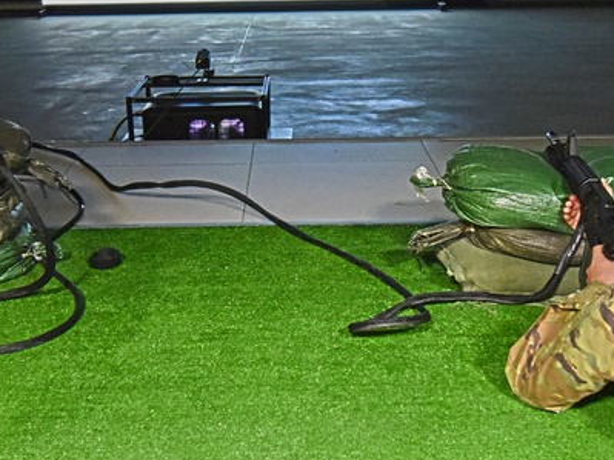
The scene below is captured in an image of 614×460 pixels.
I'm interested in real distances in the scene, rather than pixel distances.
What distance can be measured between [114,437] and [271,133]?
2892 millimetres

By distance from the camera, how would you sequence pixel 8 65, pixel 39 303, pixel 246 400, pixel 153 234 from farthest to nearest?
pixel 8 65
pixel 153 234
pixel 39 303
pixel 246 400

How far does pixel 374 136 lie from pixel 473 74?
2.17 m

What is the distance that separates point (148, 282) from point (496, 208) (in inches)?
39.3

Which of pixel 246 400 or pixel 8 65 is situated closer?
pixel 246 400

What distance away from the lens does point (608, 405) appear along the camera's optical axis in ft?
6.08

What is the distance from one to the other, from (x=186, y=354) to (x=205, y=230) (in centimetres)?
76

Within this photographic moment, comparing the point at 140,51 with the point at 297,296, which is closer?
the point at 297,296

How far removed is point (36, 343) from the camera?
1.95 meters

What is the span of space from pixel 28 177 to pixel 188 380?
1.39 meters

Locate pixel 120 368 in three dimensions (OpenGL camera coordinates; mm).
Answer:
(-454, -332, -1889)

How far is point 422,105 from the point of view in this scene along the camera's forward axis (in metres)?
5.03

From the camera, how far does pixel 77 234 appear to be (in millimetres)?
2614

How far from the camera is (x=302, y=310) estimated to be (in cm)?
218

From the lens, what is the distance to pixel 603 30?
8.28 m

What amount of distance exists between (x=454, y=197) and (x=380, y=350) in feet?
1.67

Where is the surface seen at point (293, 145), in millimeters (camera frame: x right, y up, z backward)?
(-70, 393, -3575)

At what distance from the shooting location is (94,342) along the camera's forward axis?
6.52ft

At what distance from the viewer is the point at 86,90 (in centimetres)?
546

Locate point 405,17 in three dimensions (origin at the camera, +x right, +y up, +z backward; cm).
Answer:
(116, 255, -932)

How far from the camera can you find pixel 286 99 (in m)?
5.19

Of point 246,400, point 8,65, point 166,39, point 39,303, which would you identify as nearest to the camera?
point 246,400

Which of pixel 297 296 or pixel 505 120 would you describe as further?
pixel 505 120
